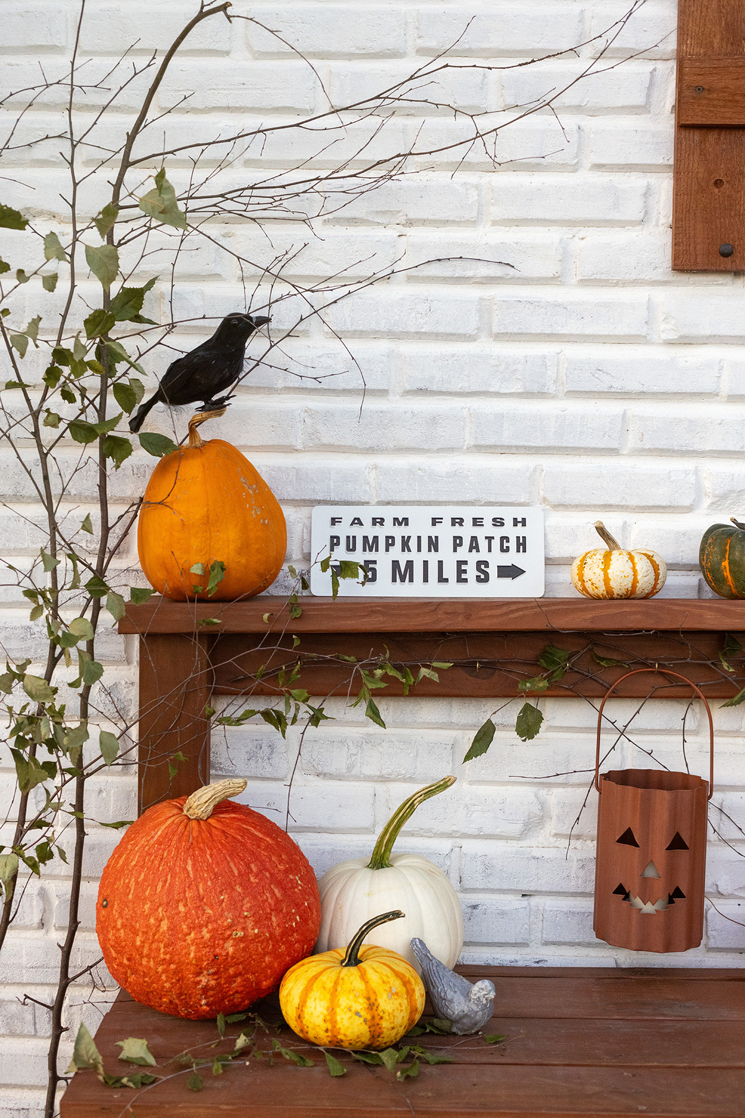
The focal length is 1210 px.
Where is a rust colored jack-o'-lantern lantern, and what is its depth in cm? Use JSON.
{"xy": [651, 853], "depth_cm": 132.9}
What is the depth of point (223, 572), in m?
1.323
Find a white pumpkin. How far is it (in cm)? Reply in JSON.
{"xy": [394, 892], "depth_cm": 132.9}
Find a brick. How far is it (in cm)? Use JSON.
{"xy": [497, 30], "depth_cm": 146.0}
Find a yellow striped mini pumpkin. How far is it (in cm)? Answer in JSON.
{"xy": [353, 994], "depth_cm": 119.9}
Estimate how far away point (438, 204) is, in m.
1.477
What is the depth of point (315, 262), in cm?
148.2
